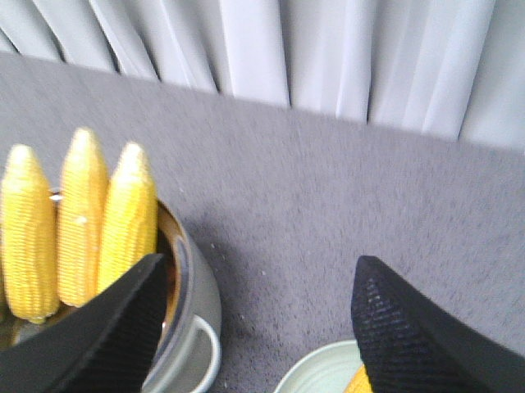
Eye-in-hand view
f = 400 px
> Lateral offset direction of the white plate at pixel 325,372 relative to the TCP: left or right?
Right.
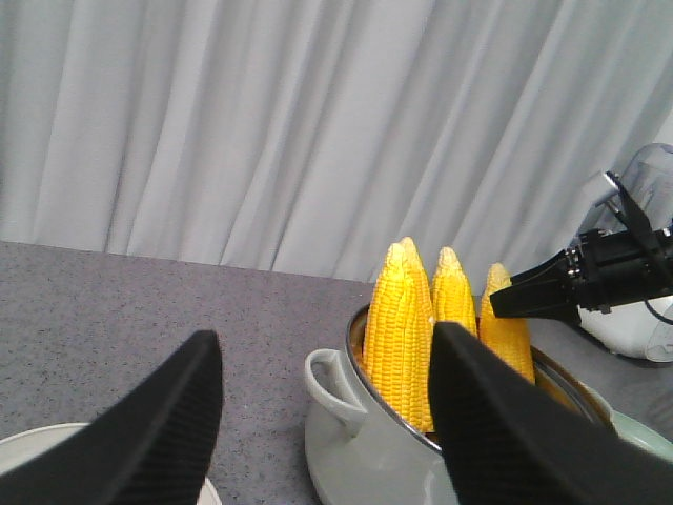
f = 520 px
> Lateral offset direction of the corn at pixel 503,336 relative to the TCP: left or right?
Right.
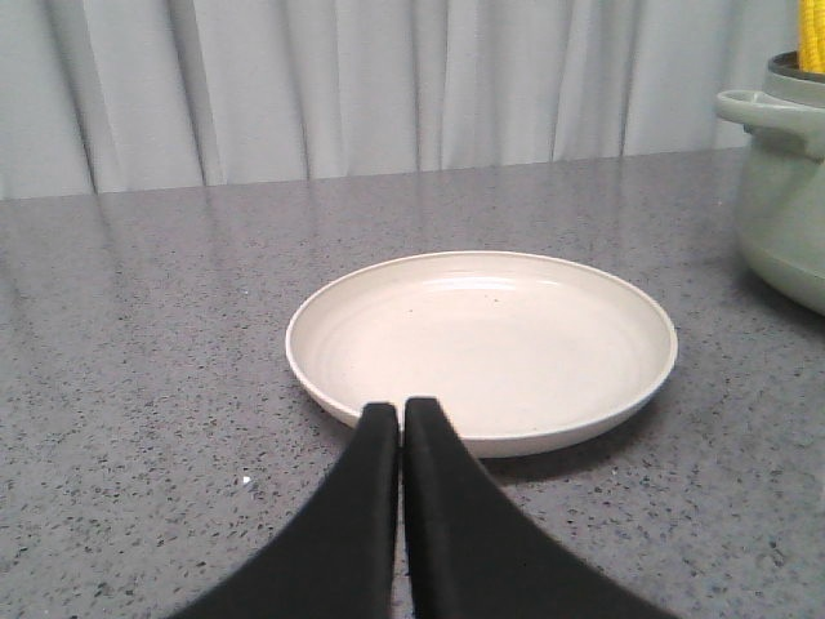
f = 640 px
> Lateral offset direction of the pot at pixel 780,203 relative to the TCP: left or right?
Right.
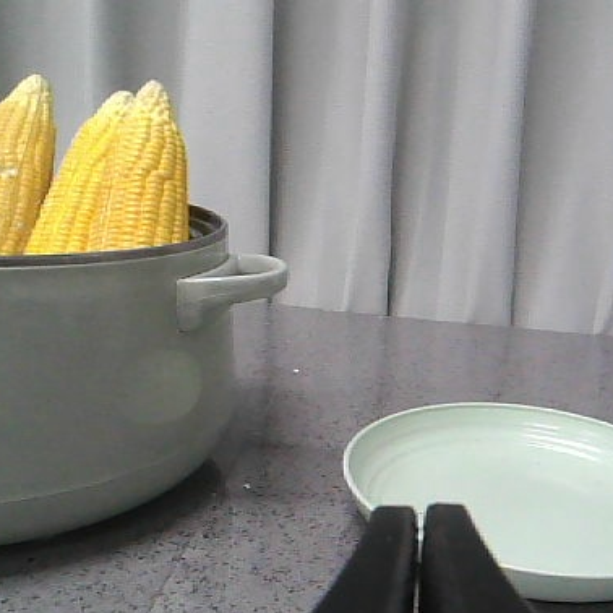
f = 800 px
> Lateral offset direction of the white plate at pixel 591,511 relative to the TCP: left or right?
Right.
